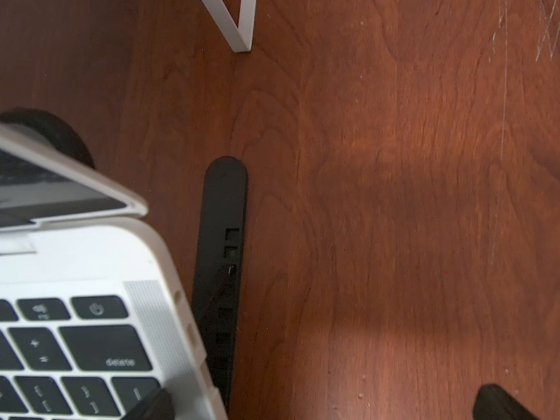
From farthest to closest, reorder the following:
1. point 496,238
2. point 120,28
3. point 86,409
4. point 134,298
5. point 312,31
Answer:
point 120,28
point 312,31
point 496,238
point 86,409
point 134,298

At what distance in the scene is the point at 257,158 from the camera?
225 mm

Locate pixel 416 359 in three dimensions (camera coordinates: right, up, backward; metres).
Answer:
(0.076, -0.077, -0.158)

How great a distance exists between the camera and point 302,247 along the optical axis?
0.648 feet

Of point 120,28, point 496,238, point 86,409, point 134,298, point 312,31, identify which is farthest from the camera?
point 120,28

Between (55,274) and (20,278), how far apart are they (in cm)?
1.3

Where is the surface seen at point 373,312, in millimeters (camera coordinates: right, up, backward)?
(55, -56, -172)

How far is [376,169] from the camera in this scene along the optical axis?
0.630ft

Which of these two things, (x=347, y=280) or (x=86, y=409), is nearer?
(x=86, y=409)

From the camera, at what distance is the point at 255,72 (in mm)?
243

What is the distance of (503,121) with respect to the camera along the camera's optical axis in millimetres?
170

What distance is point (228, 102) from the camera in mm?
245

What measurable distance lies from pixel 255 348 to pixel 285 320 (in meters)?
0.025

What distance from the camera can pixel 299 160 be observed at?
8.38 inches

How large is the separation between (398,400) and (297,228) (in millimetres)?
110

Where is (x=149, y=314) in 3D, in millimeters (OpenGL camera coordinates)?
(-34, -27, -91)

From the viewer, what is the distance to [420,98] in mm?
192

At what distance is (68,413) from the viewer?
11.6 centimetres

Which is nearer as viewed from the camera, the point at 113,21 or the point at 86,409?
the point at 86,409

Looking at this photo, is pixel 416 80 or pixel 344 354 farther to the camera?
pixel 416 80

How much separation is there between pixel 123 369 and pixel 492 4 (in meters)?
0.265

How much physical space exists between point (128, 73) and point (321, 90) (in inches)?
6.73

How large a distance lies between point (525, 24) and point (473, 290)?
0.521 ft
